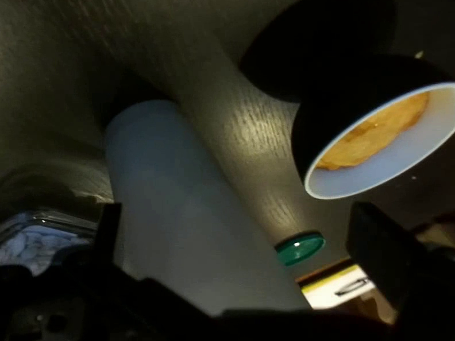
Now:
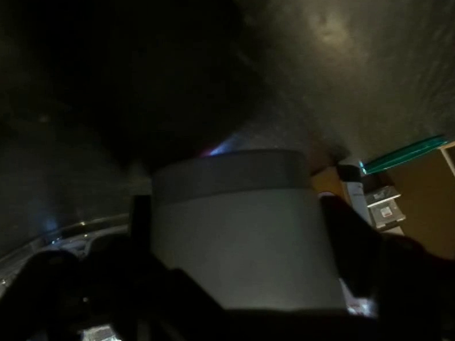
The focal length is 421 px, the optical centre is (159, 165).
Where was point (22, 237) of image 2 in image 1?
[7, 207]
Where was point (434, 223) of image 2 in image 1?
out of view
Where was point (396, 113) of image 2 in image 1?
[242, 166]
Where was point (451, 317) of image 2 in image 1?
on the gripper
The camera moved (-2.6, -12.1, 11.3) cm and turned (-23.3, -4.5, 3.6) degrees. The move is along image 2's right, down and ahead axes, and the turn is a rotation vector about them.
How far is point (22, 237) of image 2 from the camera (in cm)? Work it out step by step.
Match in image 1: (7, 207)
Lens distortion: small
Without the rotation = (7, 207) rotated by (23.3, 4.5, -3.6) degrees = (36, 41)
Disparity in y = 41 - 237 = -196 px
Pixels from centre = 41 - 165 = -124 px
Depth = (focal length * move down - pixels from centre * move ahead) / disparity = (421 * (-12.1) - (-124) * 11.3) / (-196) = (-5094.1 - (-1401.2)) / (-196) = -3692.9 / (-196) = 18.8 cm
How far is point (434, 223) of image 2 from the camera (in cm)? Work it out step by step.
Match in image 1: out of view, so can't triangulate
Estimated depth ≈ 301.5 cm
